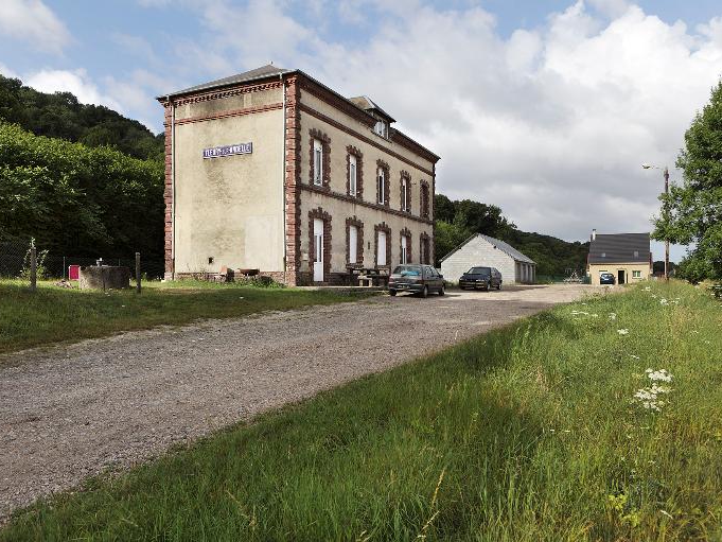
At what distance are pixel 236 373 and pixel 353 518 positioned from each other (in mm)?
4566

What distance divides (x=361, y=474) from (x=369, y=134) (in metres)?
28.2

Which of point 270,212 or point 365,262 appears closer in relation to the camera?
point 270,212

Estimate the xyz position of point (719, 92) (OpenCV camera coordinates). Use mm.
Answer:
(11616, -5781, 15607)

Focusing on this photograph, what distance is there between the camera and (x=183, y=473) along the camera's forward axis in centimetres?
318

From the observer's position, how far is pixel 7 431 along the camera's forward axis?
4267 mm

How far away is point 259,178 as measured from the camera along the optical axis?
22663 millimetres

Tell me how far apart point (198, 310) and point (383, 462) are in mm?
10896

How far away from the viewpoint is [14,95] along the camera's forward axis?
37831 millimetres

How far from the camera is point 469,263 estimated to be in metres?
53.2

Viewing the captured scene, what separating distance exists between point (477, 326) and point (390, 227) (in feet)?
68.4

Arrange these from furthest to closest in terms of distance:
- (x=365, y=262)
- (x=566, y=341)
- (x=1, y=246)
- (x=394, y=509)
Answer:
(x=365, y=262)
(x=1, y=246)
(x=566, y=341)
(x=394, y=509)

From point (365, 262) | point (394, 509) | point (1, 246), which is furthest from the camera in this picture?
point (365, 262)

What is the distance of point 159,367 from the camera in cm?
690

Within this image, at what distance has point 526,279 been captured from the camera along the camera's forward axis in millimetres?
56628

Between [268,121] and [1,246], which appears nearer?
[1,246]

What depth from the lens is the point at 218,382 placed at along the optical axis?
6.11 metres

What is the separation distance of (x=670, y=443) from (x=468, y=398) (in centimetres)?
152

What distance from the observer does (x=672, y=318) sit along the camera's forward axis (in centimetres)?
836

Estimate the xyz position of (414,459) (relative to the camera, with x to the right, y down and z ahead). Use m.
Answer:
(0.33, 1.18, 2.98)

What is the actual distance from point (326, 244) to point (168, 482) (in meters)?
21.8

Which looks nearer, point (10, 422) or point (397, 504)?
point (397, 504)

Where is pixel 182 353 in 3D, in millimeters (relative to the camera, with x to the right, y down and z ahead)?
(-3004, 1392, 7909)
